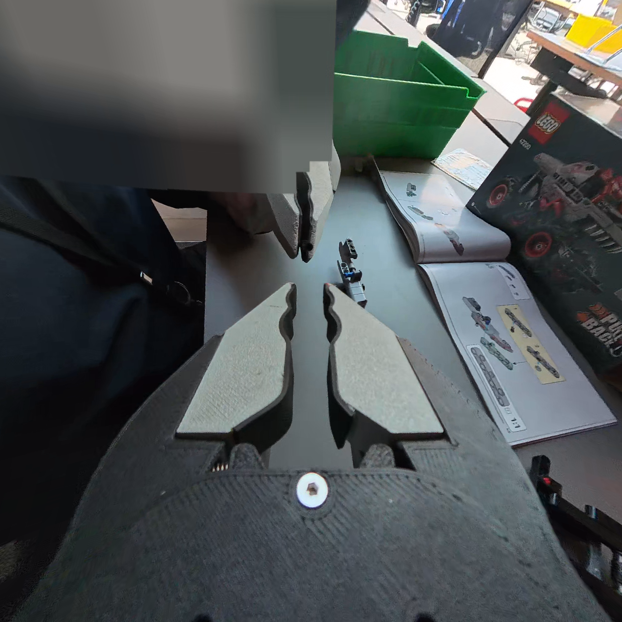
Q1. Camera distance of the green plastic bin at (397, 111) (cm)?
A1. 36.9 cm

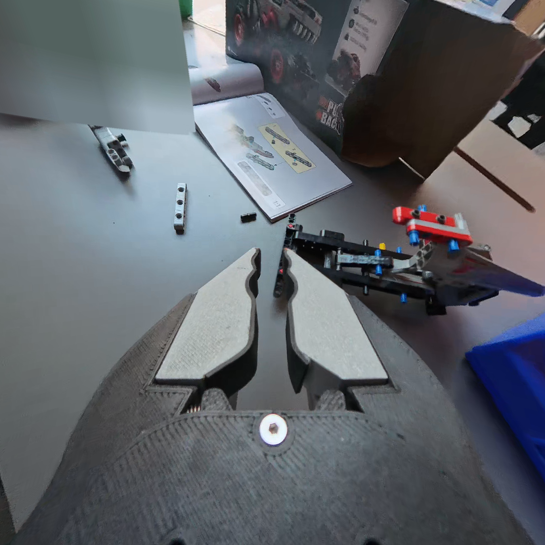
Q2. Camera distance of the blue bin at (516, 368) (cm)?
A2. 15.5 cm

